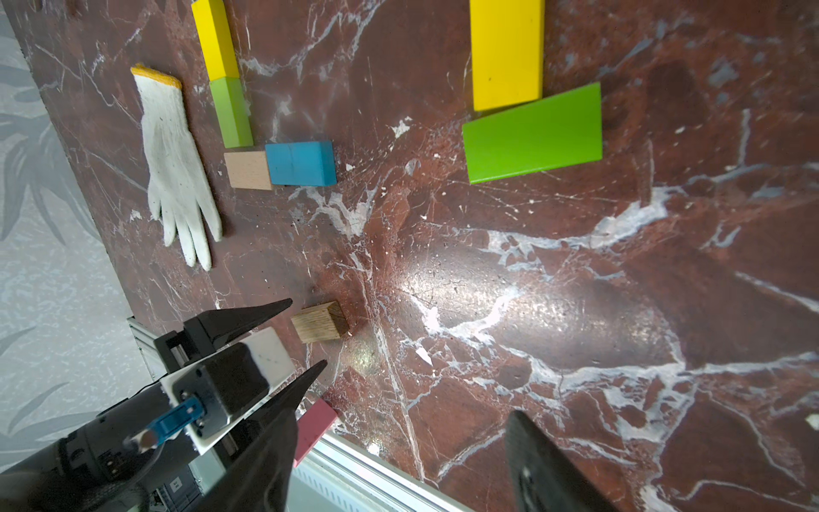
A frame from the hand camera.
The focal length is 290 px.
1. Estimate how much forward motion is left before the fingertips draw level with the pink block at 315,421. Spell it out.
fifteen centimetres
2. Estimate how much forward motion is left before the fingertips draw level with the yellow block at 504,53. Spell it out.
ten centimetres
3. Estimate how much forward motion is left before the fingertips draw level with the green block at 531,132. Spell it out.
nine centimetres
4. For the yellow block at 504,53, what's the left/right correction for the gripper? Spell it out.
five centimetres to the right
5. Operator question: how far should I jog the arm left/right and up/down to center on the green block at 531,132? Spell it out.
six centimetres to the right; eight centimetres up
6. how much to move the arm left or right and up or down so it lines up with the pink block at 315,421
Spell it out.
ten centimetres to the left; twenty-one centimetres down
